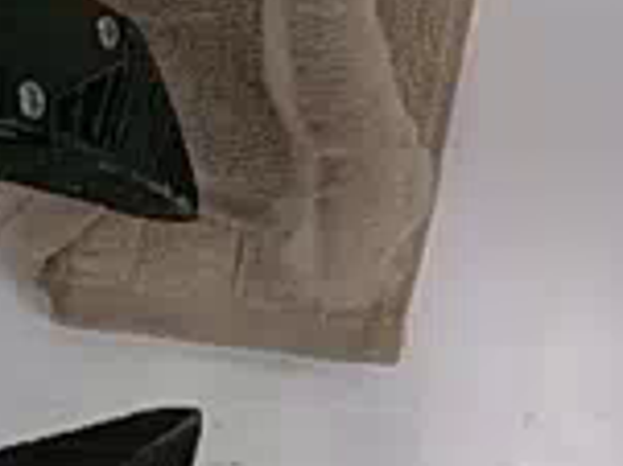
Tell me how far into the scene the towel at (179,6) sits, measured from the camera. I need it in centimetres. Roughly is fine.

27 cm.

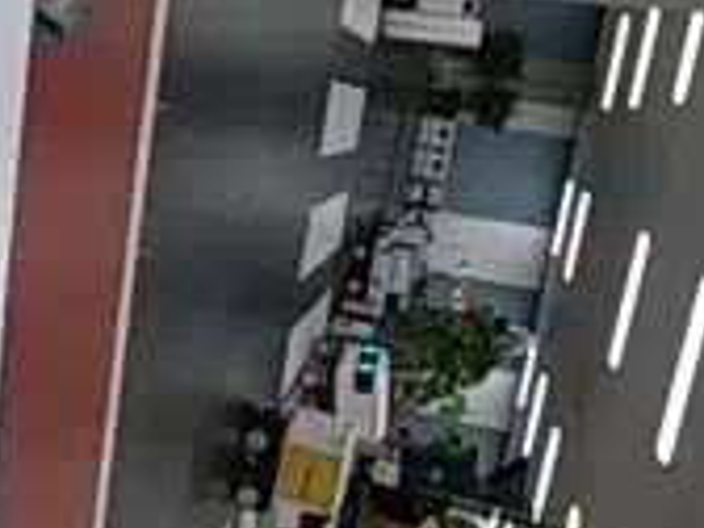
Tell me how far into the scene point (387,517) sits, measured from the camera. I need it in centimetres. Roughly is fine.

1334 cm.

